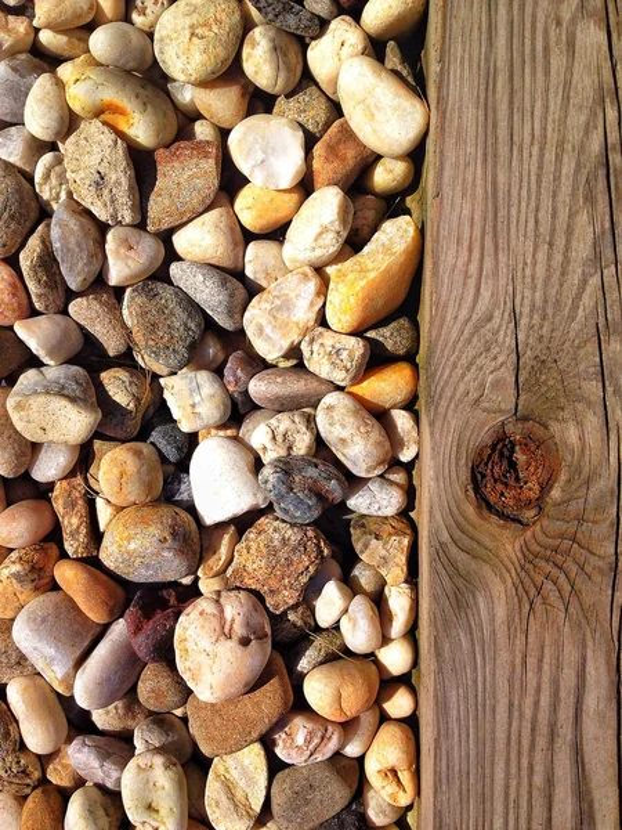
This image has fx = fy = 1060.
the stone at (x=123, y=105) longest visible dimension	4 cm
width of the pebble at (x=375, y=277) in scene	2 cm
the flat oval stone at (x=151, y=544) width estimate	3 cm
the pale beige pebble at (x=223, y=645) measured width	3 cm
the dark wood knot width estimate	3 cm
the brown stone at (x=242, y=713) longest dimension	3 cm
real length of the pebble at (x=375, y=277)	4 cm
